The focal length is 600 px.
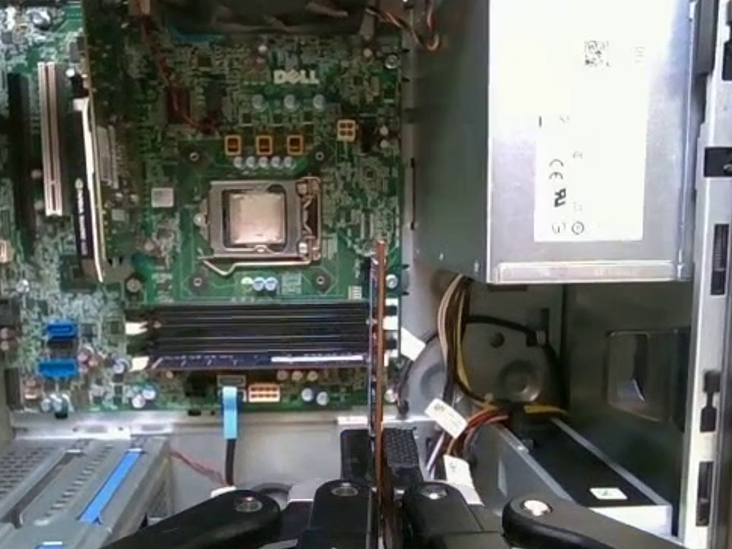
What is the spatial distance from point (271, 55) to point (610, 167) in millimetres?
211

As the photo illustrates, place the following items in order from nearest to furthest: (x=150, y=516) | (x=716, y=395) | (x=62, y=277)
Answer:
(x=716, y=395), (x=150, y=516), (x=62, y=277)

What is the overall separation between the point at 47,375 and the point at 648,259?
33.1 centimetres

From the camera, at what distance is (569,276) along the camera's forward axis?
23.5cm

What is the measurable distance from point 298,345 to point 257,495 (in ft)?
0.81

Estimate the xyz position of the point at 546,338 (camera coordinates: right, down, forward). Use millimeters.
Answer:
(117, 41, 394)

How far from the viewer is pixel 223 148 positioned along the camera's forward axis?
355 mm

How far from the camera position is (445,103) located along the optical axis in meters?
0.30

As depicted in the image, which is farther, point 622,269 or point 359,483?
point 622,269

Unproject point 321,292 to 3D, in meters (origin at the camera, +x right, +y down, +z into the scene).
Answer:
(-0.028, 0.011, 0.369)

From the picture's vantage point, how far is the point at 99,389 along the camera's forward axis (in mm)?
359

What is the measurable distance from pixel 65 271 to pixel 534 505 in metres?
0.32

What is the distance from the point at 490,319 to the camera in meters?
0.39

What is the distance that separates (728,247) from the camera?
0.759ft

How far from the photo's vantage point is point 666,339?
0.24 metres

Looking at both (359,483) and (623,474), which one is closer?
(359,483)

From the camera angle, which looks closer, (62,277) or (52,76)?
(52,76)

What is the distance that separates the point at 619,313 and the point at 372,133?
171 mm

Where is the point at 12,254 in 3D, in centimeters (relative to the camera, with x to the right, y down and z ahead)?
(-21.3, -1.2, 34.5)

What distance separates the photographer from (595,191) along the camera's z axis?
0.765ft

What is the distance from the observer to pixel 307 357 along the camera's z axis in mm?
349

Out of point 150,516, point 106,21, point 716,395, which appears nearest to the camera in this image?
point 716,395

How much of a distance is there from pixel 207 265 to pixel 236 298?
2.7 cm
